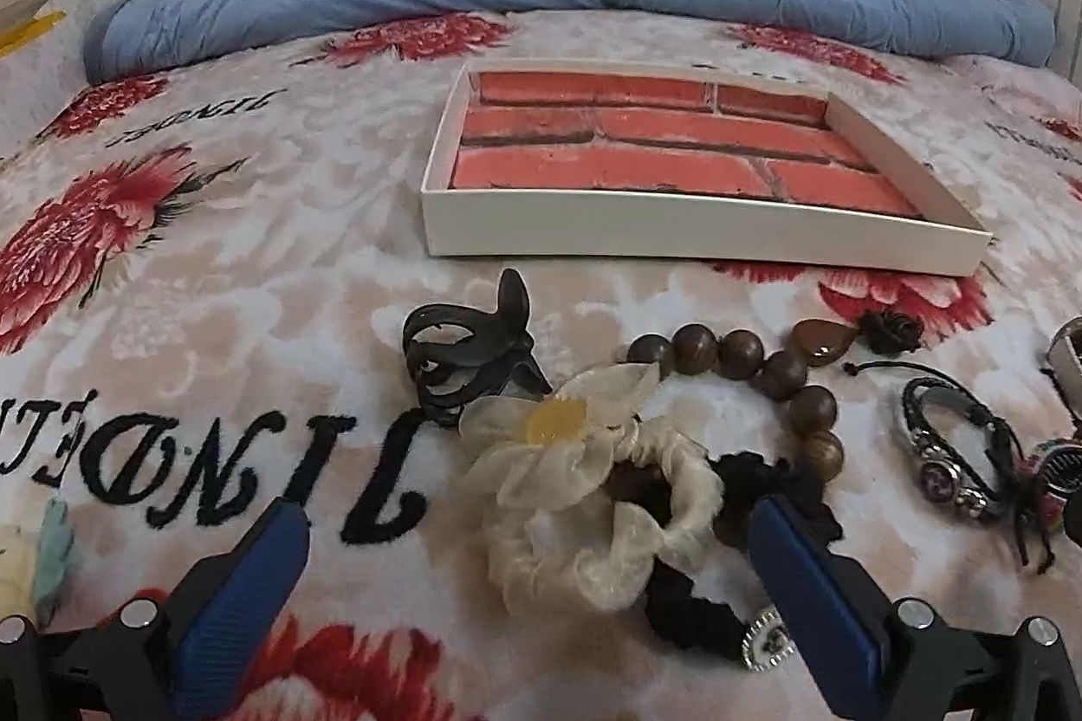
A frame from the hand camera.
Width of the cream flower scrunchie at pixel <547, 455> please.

Around 63 mm, I'd say.

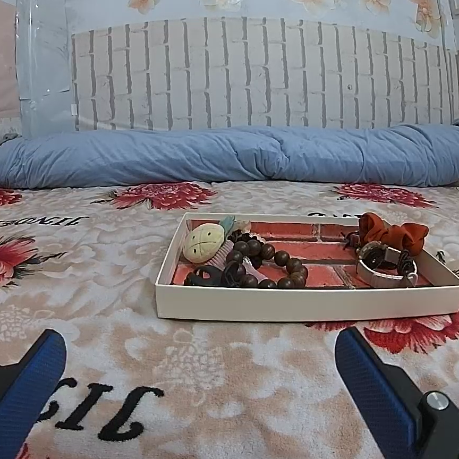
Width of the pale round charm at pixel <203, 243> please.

Around 55 mm, I'd say.

